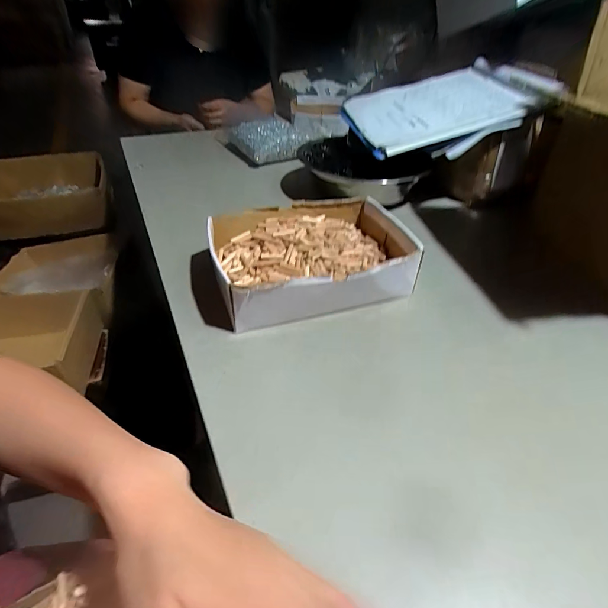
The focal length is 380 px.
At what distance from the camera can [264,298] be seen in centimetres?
40.5

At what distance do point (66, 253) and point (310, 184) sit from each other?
0.777 meters

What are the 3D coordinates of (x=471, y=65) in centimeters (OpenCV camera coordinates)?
(31.4, -44.9, 71.7)

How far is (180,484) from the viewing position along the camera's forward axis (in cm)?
25.5

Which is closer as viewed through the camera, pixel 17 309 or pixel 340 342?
pixel 340 342

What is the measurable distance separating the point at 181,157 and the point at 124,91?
601mm

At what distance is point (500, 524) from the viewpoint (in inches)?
14.95

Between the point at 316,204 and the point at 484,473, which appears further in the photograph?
the point at 316,204

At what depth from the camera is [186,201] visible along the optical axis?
3.422 ft

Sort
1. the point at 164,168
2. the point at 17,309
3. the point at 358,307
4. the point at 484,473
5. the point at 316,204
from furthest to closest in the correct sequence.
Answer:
the point at 164,168 > the point at 17,309 > the point at 316,204 > the point at 358,307 > the point at 484,473

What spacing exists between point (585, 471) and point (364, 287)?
0.898 ft

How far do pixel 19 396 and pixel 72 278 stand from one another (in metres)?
0.840

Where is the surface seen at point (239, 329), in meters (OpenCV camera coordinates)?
(-0.073, 0.028, 0.431)

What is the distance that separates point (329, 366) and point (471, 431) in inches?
6.30

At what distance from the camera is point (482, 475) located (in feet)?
1.271

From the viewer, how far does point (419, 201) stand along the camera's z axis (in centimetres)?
70.9

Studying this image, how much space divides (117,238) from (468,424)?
1.052 metres

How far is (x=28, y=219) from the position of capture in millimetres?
1129

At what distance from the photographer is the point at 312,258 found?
0.487 metres

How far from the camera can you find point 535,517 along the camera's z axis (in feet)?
1.211

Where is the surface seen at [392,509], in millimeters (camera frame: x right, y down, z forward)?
(95, 221, 409)

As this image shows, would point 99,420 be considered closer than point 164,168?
Yes

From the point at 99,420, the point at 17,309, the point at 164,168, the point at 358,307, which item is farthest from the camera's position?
the point at 164,168
